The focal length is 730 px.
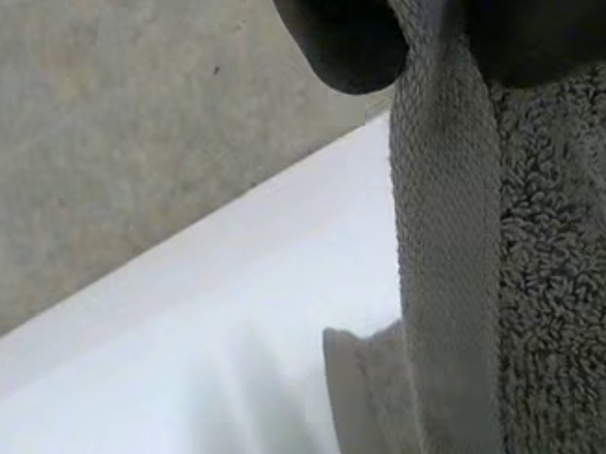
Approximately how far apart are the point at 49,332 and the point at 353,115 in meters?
0.289

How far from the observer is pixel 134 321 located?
454mm

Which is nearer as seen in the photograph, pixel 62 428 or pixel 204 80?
pixel 62 428

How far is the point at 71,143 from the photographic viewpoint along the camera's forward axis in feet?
1.880

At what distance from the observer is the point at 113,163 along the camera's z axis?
1.918ft

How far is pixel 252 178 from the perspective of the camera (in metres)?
0.612

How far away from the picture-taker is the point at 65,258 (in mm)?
596

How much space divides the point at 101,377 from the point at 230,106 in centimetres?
26.7

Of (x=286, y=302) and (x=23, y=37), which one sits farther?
(x=23, y=37)

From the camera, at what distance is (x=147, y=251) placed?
607 mm

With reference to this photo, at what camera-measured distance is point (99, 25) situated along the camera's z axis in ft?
1.817

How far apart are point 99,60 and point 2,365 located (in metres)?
0.229

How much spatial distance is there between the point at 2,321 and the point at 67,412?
0.244m

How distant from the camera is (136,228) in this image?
23.73 inches

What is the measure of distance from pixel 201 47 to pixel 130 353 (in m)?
0.268

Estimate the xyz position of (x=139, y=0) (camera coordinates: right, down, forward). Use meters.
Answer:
(-0.124, -0.174, 0.555)

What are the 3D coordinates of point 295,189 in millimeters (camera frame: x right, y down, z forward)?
(-5, -28, 545)

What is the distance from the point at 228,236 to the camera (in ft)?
1.716

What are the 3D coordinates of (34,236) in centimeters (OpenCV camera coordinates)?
(-20.7, 0.6, 58.6)

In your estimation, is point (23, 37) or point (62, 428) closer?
point (62, 428)

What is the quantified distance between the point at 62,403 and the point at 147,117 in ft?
0.841
